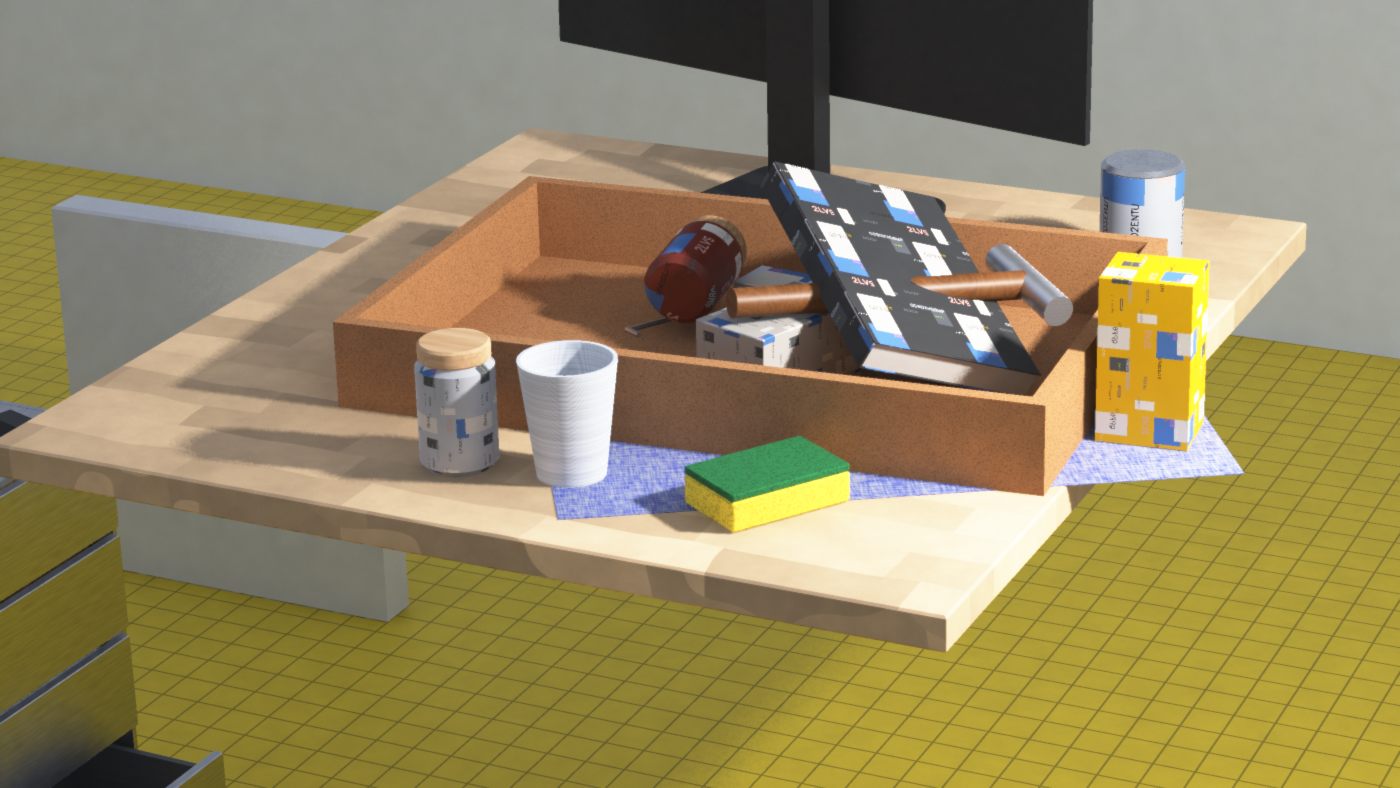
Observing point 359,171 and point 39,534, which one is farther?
point 359,171

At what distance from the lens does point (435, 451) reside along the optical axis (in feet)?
8.309

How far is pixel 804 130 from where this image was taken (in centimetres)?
305.0

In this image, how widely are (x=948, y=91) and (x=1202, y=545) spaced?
182.7 cm

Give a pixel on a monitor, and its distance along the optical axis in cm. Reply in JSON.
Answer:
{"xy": [866, 60], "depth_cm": 301.2}

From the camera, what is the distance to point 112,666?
3605 millimetres

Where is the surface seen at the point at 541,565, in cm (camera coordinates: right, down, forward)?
(-11.8, 12.8, 242.9)

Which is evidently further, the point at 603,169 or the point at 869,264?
the point at 603,169

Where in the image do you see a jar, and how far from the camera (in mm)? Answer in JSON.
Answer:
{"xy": [695, 269], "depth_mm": 2765}

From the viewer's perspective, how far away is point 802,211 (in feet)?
8.800

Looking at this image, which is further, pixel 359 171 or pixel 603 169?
pixel 359 171

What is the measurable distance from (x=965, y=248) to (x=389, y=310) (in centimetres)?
51.4

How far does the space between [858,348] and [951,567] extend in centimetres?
27.2

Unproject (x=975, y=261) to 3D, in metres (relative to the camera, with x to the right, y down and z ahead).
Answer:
(0.242, -0.116, 2.856)

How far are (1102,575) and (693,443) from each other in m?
2.084

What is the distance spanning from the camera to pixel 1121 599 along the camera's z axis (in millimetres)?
4494

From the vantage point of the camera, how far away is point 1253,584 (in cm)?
452.9

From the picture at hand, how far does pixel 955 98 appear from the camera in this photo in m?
2.962

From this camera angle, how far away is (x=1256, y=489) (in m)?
4.833
